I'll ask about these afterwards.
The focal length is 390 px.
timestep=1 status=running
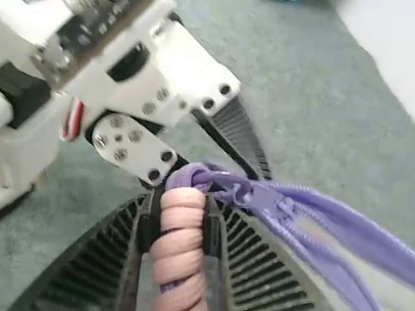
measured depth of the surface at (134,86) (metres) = 0.155
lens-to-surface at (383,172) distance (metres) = 0.482
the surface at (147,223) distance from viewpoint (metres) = 0.120
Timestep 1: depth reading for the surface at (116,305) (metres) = 0.086
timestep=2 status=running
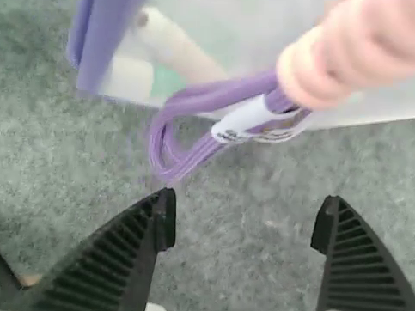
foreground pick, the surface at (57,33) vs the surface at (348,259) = surface at (348,259)
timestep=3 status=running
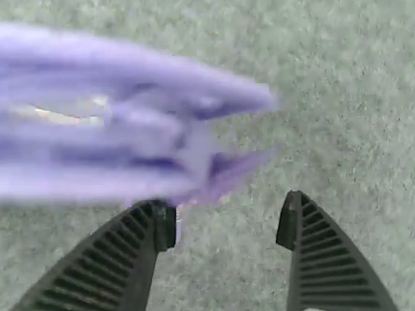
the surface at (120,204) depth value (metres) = 0.247
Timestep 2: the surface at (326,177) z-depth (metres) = 0.260
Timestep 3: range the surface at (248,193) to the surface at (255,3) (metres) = 0.138
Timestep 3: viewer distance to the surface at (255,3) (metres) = 0.279
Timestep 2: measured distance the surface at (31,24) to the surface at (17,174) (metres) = 0.090
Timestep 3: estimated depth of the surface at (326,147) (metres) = 0.286
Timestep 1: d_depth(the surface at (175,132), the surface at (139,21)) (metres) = 0.291
